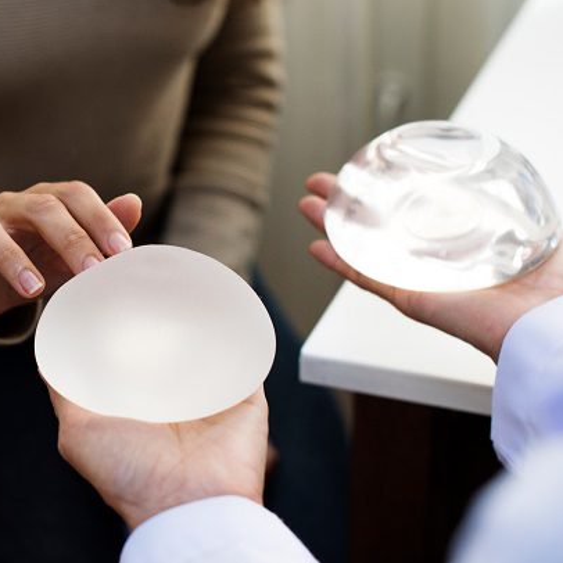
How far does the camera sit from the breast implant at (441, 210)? About 999 millimetres.
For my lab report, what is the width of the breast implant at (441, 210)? I'd put it at 118 millimetres.
